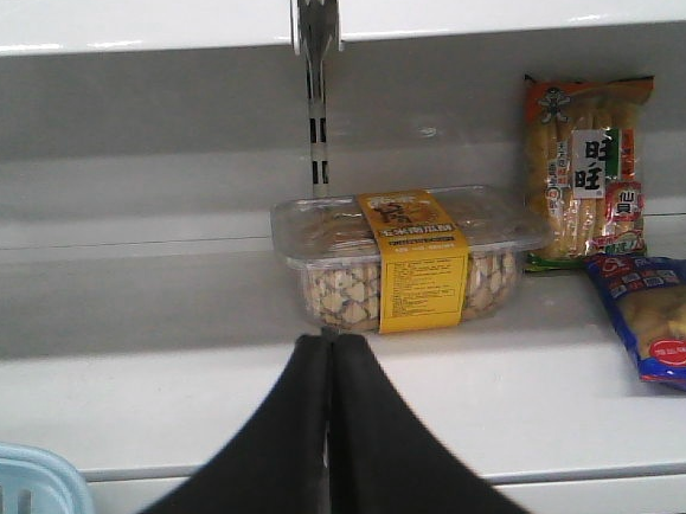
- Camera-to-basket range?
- The depth is 33.6 cm.
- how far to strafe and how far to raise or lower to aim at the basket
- That's 17.9 cm left and 18.7 cm down.
